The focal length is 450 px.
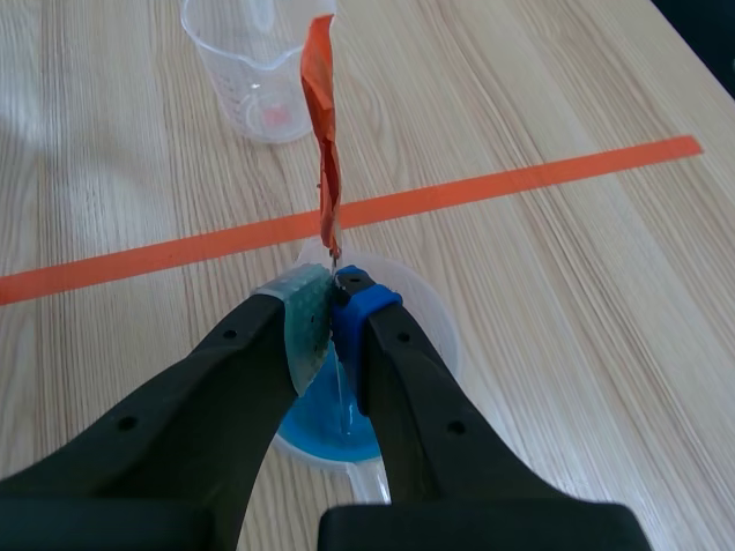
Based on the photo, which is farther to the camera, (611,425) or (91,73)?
(91,73)

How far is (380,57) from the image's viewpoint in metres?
0.380

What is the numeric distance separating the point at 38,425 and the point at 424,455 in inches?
10.75

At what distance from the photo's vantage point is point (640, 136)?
0.357 meters

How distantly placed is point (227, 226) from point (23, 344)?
5.41 inches

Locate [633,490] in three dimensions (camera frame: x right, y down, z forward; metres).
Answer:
(0.150, 0.121, 0.249)

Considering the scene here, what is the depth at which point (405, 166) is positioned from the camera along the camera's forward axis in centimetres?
33.4

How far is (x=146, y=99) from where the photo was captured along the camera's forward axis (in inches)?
13.72

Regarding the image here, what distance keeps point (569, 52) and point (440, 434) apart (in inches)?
16.99

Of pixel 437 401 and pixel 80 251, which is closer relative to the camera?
pixel 437 401

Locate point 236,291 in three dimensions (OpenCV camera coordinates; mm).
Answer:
(-83, 10, 287)

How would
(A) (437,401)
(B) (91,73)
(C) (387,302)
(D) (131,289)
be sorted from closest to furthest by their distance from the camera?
(A) (437,401)
(C) (387,302)
(D) (131,289)
(B) (91,73)

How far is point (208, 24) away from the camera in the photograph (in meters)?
0.290

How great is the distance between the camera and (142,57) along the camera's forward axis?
0.367 m

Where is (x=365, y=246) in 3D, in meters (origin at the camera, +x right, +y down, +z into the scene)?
(-0.001, -0.019, 0.305)

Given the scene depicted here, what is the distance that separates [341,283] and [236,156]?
9.85 inches

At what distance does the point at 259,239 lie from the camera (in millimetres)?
303

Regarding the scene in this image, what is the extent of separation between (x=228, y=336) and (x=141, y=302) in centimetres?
22.4

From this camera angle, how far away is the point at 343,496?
242mm

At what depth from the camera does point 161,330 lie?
275mm

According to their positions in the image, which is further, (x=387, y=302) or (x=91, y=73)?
(x=91, y=73)

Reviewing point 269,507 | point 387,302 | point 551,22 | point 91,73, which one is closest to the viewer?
point 387,302

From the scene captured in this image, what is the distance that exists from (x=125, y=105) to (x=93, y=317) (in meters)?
0.172
